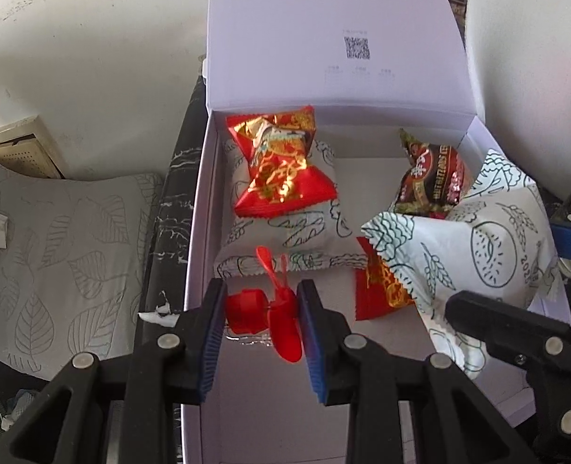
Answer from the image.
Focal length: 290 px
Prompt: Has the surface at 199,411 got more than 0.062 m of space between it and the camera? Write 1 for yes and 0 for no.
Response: 1

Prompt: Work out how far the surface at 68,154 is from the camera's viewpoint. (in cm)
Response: Approximately 54.8 cm.

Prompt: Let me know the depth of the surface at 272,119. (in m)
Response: Approximately 0.156 m.

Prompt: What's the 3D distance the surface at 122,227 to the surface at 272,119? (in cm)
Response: Approximately 50.0 cm.

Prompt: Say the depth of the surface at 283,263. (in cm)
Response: Approximately 15.4 cm.

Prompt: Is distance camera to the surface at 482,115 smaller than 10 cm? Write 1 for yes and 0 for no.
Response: 0

